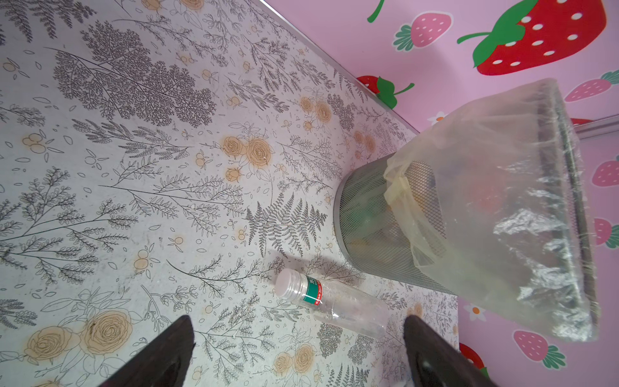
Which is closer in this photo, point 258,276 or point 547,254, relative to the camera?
point 547,254

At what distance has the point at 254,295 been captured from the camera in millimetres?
305

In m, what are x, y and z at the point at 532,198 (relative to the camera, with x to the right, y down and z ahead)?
(0.180, -0.002, 0.169)

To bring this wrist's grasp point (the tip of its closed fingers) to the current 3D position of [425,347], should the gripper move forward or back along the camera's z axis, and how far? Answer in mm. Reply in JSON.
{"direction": "back", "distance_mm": 17}

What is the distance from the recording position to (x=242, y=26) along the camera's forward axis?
0.343 metres

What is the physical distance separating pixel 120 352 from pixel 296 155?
319 millimetres

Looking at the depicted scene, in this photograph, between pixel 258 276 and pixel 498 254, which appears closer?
pixel 498 254

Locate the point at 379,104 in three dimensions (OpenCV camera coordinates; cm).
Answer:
(19.0, -22.4, 53.4)

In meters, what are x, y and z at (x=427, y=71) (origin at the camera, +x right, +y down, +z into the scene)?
(0.279, -0.269, 0.478)

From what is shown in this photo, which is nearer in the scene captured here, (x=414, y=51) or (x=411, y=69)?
(x=414, y=51)

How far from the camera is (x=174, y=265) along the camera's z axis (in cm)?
25.5

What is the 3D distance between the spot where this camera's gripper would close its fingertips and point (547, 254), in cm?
20.4

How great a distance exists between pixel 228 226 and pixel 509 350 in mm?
834

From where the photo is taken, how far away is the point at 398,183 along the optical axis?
0.282 m

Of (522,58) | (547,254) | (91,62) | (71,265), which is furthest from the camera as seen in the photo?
(522,58)

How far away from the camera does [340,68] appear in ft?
1.529

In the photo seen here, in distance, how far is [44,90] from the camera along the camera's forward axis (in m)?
0.211

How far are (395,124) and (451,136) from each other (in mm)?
368

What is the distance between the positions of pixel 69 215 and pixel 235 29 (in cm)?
31.6

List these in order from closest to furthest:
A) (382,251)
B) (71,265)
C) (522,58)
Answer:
(71,265) < (382,251) < (522,58)

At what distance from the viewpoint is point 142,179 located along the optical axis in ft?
0.812

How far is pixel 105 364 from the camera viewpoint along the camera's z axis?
0.214m

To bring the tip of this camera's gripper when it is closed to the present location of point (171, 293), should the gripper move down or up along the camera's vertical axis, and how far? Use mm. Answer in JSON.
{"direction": "down", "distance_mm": 50}

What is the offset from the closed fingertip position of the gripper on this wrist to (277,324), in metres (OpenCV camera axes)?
(-0.037, 0.120, 0.224)

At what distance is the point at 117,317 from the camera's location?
223mm

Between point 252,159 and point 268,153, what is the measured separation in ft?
0.096

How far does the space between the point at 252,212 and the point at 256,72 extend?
0.689ft
